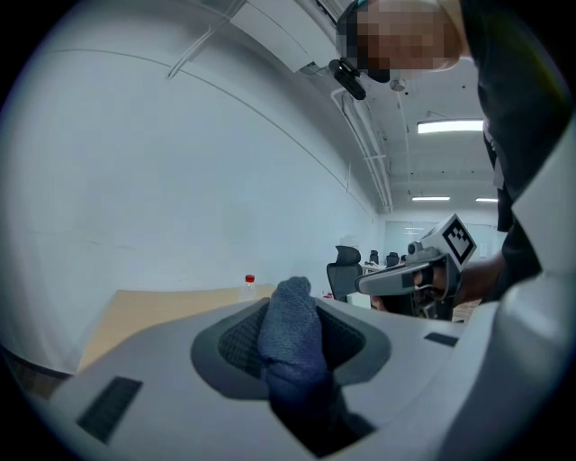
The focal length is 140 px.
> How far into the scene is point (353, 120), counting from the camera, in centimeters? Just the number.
138.9
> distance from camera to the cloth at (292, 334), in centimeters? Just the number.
6.6
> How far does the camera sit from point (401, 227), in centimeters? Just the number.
383.4
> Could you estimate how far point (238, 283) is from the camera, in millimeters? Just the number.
922
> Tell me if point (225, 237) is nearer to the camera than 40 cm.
No
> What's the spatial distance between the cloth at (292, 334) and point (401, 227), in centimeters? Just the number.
538.8
